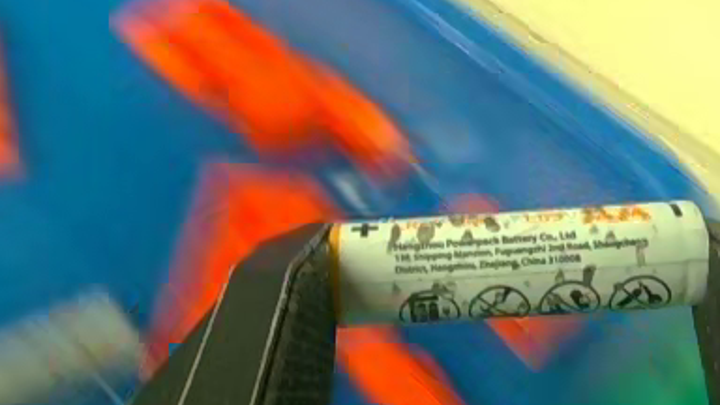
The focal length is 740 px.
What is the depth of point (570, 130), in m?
0.23
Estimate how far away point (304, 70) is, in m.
0.22
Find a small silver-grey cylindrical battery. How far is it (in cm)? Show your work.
Location: (518, 263)
Edges: (336, 275), (710, 251)
Span in the image = √((710 - 336)² + (275 - 251)²) = 375 px
True span ≈ 4.6 cm
Distance = focal length × true span / span in the image = 740 × 4.6 / 375 = 9.1 cm
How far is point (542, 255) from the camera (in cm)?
9.4
